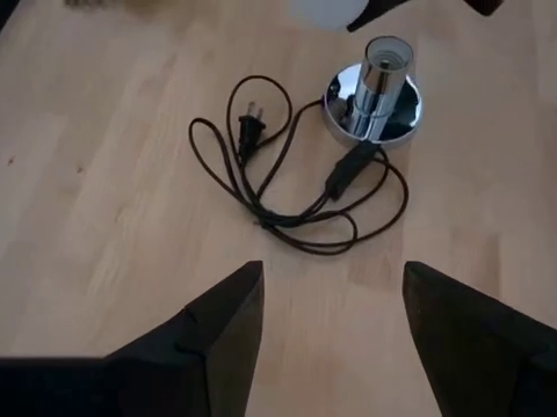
Depth difference? the point at <38, 178> vs. the point at <30, 339>. A rough figure will do.
=> That's about 60 mm.
Of the point at <464, 96> and the point at <319, 365>, is the latter farther from the camera? True or false?
=> false
Find which of the point at <484, 110> and the point at <203, 339> lies farther from the camera.
=> The more distant is the point at <484, 110>.
